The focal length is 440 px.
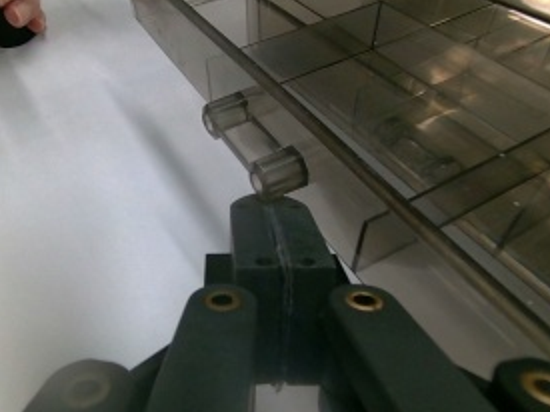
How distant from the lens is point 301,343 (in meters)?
0.078

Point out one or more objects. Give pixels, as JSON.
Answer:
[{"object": "drawer", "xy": [425, 95]}]

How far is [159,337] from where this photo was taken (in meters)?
0.131

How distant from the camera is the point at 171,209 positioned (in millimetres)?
164

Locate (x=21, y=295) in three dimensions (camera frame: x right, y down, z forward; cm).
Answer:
(-8.7, 3.1, 14.0)

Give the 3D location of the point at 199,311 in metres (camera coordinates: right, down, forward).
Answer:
(-0.012, 0.016, 0.067)

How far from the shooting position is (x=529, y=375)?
5.9 centimetres

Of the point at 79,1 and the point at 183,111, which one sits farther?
the point at 79,1

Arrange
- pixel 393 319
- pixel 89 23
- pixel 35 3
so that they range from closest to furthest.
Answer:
1. pixel 393 319
2. pixel 35 3
3. pixel 89 23

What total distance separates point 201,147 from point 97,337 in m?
0.090

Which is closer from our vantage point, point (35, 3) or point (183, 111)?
point (183, 111)

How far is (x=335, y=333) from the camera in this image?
0.225 feet

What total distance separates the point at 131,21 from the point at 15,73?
78mm

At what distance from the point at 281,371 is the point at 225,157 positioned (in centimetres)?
11.7

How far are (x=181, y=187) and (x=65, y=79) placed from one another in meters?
0.113

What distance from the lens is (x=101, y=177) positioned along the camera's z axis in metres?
0.176

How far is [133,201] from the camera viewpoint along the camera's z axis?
6.57 inches

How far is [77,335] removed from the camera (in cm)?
13.1
